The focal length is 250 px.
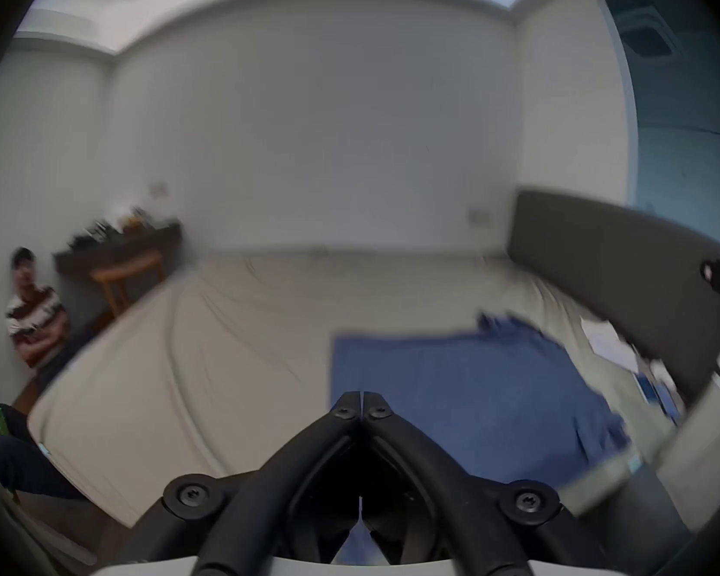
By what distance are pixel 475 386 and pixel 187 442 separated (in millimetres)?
620

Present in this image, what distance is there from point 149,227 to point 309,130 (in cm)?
124.7

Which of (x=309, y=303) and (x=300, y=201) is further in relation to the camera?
(x=300, y=201)

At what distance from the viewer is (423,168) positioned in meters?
1.31

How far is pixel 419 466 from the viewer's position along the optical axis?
0.186 ft

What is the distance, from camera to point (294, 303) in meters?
0.86

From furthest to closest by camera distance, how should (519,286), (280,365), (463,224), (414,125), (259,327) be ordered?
(463,224)
(414,125)
(519,286)
(259,327)
(280,365)

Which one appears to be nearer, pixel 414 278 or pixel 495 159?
pixel 414 278

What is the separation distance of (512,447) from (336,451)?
1.550ft

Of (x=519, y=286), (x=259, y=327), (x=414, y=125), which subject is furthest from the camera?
(x=414, y=125)

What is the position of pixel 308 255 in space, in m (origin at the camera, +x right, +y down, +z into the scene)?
(-0.293, -0.184, 1.368)

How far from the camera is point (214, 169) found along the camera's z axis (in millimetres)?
1248

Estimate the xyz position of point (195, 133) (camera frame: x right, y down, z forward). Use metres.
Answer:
(-1.055, -0.977, 1.139)

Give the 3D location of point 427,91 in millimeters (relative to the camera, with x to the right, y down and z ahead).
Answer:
(391, -1161, 1112)

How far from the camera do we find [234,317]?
75.6 centimetres

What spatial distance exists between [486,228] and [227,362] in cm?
159.6

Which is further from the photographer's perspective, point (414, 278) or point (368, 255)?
point (368, 255)

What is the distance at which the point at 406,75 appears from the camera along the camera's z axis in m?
1.07

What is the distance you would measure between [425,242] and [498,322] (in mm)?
867

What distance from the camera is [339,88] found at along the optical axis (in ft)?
3.62

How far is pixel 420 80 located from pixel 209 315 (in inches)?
63.77

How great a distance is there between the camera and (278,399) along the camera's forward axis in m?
0.47

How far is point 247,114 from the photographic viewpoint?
113.0 cm
